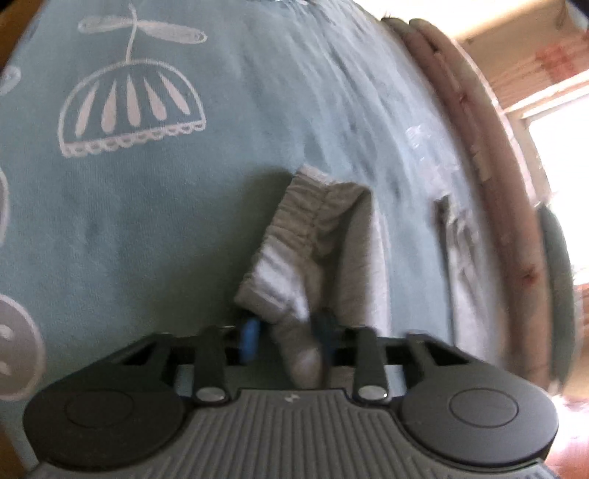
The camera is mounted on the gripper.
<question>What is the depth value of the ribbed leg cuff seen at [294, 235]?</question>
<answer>5.7 in, roughly.</answer>
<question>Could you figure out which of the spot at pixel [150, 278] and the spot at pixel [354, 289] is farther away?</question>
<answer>Looks like the spot at pixel [354, 289].</answer>
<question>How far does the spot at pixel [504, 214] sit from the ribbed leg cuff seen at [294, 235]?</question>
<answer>~31.0 in</answer>
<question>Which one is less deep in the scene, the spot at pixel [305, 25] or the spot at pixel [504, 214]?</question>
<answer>The spot at pixel [305, 25], by the look of it.</answer>
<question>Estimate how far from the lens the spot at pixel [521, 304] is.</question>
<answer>Depth: 23.2 in.</answer>
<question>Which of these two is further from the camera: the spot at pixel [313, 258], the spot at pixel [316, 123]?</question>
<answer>My answer is the spot at pixel [316, 123].</answer>
